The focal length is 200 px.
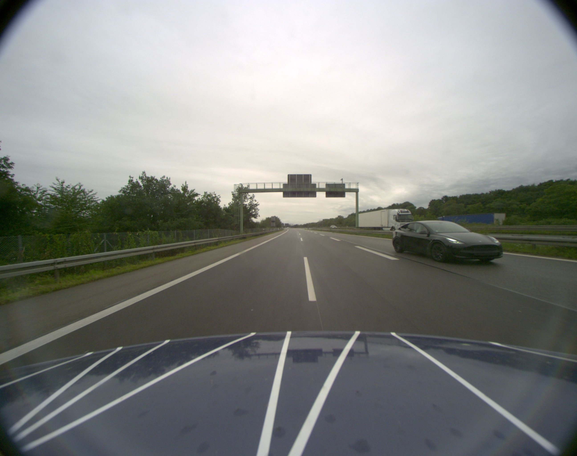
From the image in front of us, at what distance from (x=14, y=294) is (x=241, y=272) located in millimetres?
5822

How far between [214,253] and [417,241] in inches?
479

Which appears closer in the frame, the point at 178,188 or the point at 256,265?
the point at 256,265

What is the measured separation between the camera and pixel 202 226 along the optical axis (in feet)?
91.9

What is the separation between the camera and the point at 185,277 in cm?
710

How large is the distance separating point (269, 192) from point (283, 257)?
77.0 feet

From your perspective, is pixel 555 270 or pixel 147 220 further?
pixel 147 220

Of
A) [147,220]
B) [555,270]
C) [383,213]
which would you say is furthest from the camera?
[383,213]

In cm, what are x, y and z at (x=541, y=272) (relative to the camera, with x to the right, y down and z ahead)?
(785, 130, 632)

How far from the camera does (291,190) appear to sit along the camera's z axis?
34824 mm

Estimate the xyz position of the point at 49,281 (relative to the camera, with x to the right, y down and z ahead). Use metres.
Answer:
(-8.70, 1.85, 7.32)

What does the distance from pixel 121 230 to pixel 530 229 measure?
4214cm

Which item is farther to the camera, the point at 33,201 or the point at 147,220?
the point at 147,220

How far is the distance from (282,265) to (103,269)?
8.43 m

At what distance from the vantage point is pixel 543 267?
6.85 m

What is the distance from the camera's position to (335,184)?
32688mm

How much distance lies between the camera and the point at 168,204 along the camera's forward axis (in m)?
24.1

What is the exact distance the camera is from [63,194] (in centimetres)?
2569

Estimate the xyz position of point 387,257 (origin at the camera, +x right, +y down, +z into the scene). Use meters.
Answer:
(4.78, 1.31, 9.85)

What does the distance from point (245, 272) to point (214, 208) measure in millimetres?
26389

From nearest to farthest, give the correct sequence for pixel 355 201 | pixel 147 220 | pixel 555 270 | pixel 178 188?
1. pixel 555 270
2. pixel 147 220
3. pixel 178 188
4. pixel 355 201

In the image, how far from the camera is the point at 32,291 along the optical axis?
18.7 ft

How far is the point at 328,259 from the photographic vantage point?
31.7 ft
